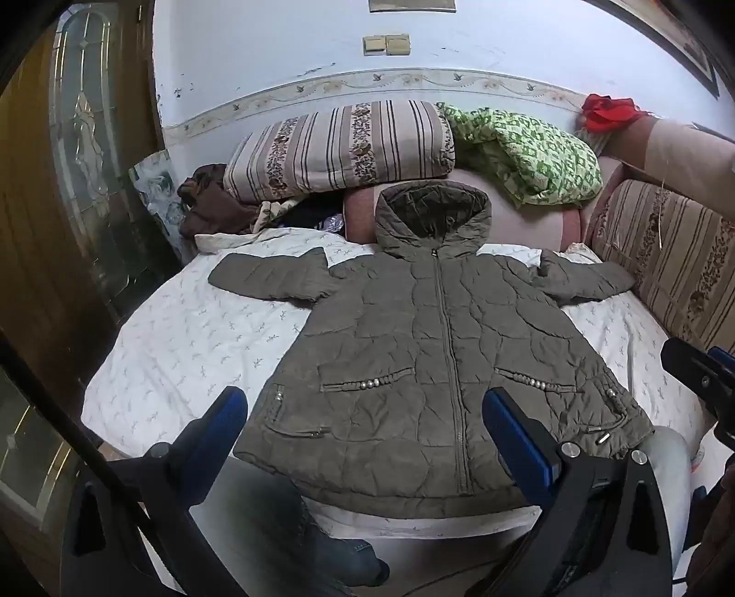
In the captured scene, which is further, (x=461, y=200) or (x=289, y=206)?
(x=289, y=206)

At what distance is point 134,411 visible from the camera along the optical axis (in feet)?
1.197

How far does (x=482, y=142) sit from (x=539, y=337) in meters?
0.664

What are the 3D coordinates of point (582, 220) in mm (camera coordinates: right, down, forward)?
(754, -306, 739)

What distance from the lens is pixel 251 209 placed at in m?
0.832

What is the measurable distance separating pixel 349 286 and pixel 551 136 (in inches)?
30.88

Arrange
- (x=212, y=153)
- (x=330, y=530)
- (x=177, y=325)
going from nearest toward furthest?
(x=330, y=530) < (x=177, y=325) < (x=212, y=153)

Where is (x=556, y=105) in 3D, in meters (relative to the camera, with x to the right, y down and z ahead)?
(0.759, -0.809, 0.718)

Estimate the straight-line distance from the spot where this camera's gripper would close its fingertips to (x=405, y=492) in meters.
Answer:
0.212

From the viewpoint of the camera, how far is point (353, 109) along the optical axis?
81.5cm

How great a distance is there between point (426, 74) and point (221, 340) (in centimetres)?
108.7

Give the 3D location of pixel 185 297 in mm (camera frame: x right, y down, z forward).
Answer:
(-498, -29, 667)

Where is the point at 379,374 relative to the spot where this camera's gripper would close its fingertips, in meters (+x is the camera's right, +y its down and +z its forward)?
(0.019, 0.061, 0.273)

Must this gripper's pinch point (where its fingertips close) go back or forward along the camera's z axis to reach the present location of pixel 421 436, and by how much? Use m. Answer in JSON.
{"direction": "forward", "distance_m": 0.180}

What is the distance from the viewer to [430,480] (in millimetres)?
263

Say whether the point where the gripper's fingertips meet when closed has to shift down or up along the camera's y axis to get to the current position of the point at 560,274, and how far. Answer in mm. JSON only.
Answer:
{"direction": "up", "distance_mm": 107}

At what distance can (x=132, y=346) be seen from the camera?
491mm

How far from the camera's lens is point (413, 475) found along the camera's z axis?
270 millimetres

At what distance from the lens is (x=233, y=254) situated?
774 millimetres

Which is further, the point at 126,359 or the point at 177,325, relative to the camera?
the point at 177,325

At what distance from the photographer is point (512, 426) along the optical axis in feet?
0.270

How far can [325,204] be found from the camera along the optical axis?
0.926 meters

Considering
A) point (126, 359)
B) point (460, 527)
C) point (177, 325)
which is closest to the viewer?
point (460, 527)

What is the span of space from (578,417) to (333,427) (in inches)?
13.32

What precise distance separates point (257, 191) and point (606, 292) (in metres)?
1.082

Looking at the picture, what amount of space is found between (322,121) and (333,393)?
2.920 ft
